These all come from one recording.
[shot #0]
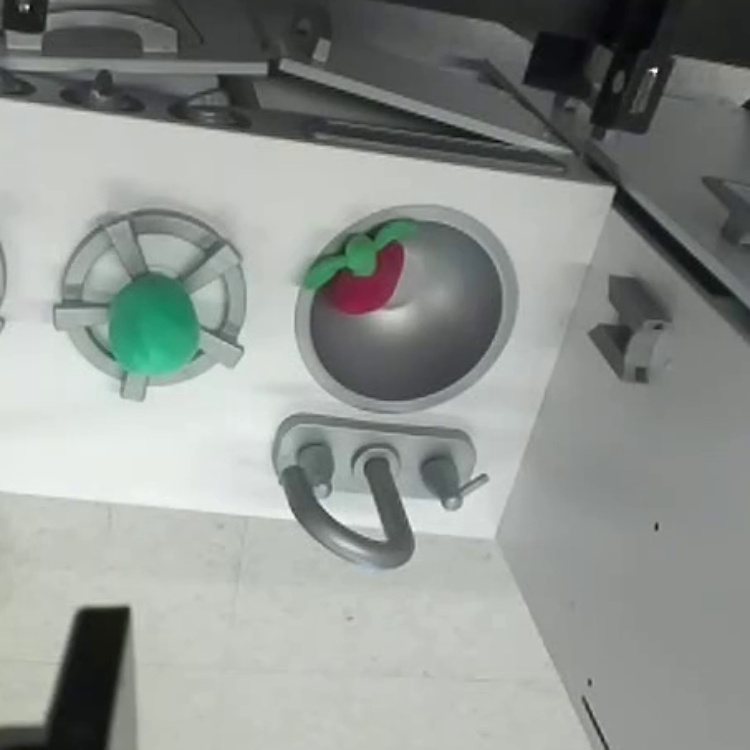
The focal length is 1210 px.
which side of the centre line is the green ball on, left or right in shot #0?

left

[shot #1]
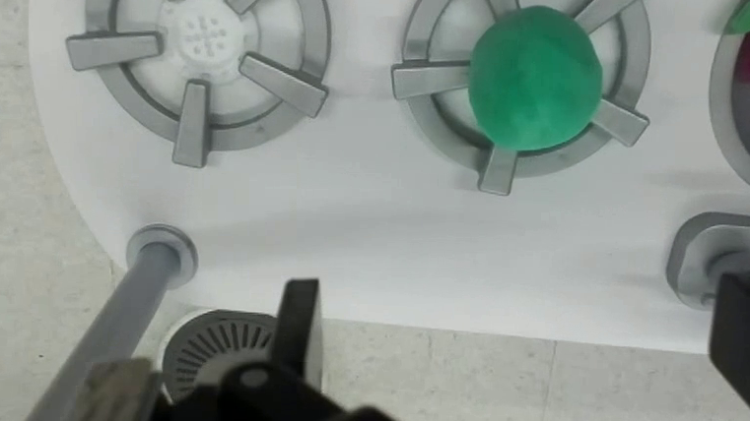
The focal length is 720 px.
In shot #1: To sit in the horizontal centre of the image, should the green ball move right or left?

left

